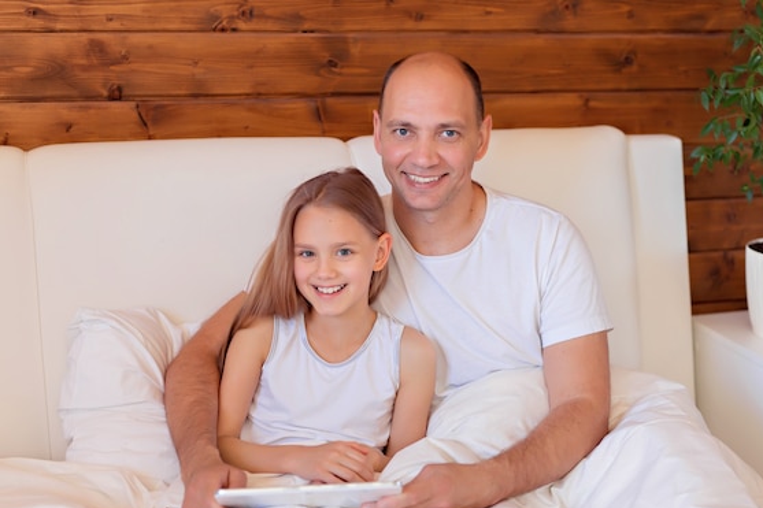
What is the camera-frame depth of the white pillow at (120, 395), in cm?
172.8
